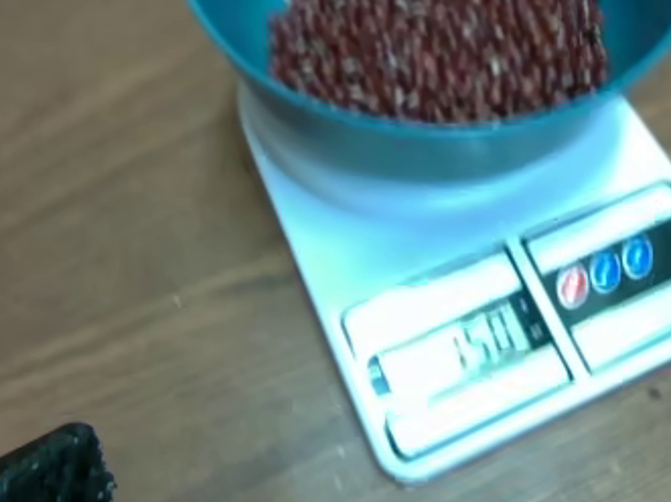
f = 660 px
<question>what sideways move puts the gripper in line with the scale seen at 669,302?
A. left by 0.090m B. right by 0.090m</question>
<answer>B</answer>
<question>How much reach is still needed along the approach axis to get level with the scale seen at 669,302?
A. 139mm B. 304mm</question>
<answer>A</answer>
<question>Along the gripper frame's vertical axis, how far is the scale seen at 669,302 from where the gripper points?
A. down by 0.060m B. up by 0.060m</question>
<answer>A</answer>
